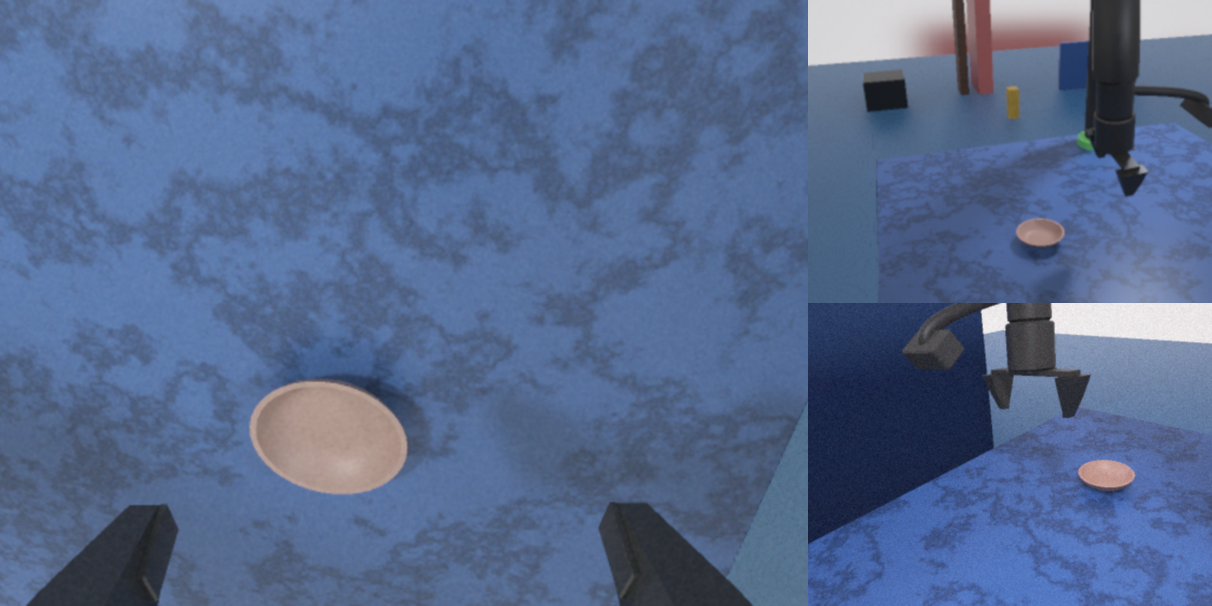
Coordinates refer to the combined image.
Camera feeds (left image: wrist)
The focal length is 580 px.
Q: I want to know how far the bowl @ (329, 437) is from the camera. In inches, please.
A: 11.7
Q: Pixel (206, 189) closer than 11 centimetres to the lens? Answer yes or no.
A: No.
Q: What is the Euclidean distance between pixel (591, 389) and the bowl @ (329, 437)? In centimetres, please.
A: 13.2
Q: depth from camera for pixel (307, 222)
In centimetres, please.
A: 23.5
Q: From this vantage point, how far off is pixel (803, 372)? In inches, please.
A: 10.0
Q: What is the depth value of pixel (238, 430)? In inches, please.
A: 12.1
